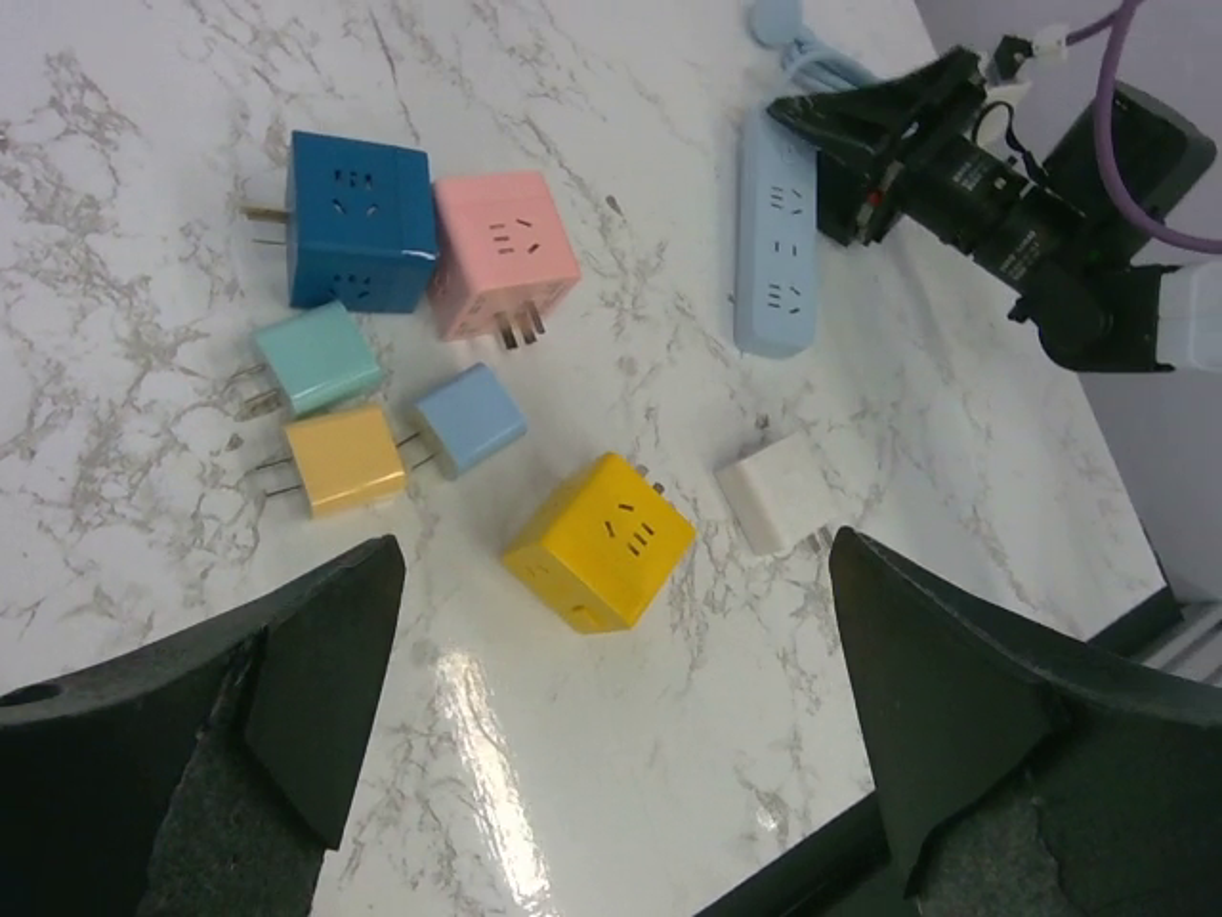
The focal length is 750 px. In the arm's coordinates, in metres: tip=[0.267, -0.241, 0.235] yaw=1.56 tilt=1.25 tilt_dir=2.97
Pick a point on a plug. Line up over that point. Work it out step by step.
Plug: at (779, 493)
Going straight down, the gripper lands at: (403, 649)
Offset right in the image ≈ 0.193 m
Offset up in the image ≈ 0.090 m
Image right, in the arm's axes = (cos(yaw), sin(yaw)) = (cos(1.56), sin(1.56)) = (0.011, 1.000)
Image up, in the arm's axes = (-sin(yaw), cos(yaw)) = (-1.000, 0.011)
Move = offset right * image right + offset up * image up = 0.193 * (0.011, 1.000) + 0.090 * (-1.000, 0.011) = (-0.088, 0.194) m
New position = tip + move = (0.267, -0.241) + (-0.088, 0.194) = (0.179, -0.047) m
Distance to move = sqrt((-0.088)^2 + 0.194^2) = 0.213 m
Lined up to begin with (within 0.02 m)? 0.213 >= 0.02, so no
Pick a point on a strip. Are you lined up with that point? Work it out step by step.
Strip: at (774, 239)
Going straight down, the gripper lands at: (403, 649)
Offset right in the image ≈ 0.200 m
Offset up in the image ≈ 0.259 m
Image right, in the arm's axes = (cos(yaw), sin(yaw)) = (cos(1.56), sin(1.56)) = (0.011, 1.000)
Image up, in the arm's axes = (-sin(yaw), cos(yaw)) = (-1.000, 0.011)
Move = offset right * image right + offset up * image up = 0.200 * (0.011, 1.000) + 0.259 * (-1.000, 0.011) = (-0.257, 0.203) m
New position = tip + move = (0.267, -0.241) + (-0.257, 0.203) = (0.010, -0.038) m
Distance to move = sqrt((-0.257)^2 + 0.203^2) = 0.328 m
Lined up (within 0.02 m)? 0.328 >= 0.02, so no
